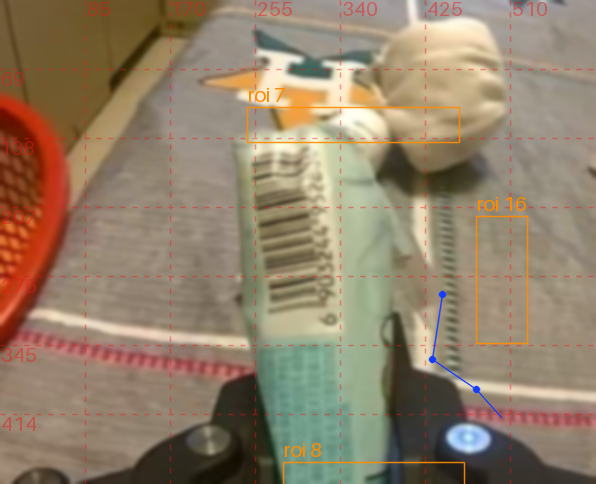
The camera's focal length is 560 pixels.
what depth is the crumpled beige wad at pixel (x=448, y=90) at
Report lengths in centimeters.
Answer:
21.5
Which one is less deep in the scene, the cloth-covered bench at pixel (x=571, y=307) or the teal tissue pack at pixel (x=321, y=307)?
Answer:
teal tissue pack
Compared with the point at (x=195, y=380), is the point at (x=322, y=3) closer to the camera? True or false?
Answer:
false
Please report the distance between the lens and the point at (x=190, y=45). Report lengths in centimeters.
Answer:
30.5
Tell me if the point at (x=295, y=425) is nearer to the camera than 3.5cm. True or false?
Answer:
false
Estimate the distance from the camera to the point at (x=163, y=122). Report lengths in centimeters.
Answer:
25.0
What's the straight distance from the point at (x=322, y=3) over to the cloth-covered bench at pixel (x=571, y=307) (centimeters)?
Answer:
26.8
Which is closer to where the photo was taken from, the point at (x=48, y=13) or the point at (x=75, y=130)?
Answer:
point at (x=48, y=13)
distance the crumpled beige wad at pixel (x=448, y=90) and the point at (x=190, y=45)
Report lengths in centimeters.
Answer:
16.1
